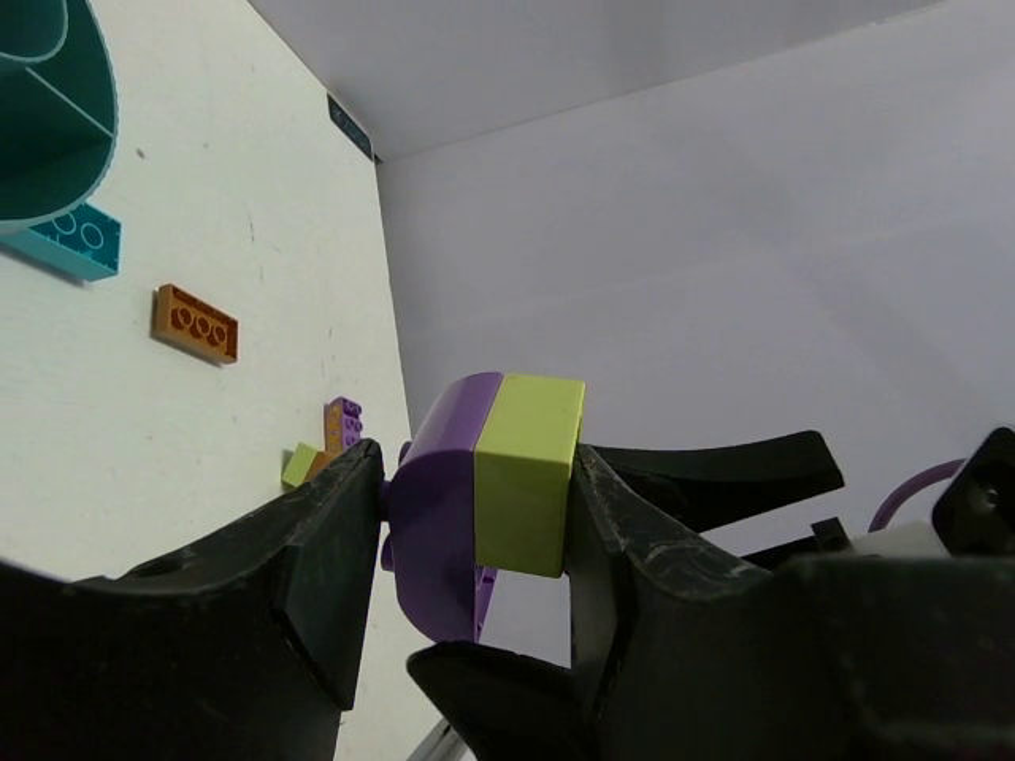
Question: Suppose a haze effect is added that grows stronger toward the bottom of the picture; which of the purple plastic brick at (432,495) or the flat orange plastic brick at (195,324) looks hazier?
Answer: The purple plastic brick

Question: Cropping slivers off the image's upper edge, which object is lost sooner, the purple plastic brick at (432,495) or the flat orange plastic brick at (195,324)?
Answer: The flat orange plastic brick

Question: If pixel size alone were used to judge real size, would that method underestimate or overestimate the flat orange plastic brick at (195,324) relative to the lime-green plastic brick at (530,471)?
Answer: Underestimate

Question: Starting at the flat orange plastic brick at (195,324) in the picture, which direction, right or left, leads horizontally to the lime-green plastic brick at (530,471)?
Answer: Right

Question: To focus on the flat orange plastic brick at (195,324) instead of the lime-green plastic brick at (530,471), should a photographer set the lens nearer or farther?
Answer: Farther

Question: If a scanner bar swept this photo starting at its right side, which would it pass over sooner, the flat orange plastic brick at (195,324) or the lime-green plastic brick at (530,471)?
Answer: The lime-green plastic brick

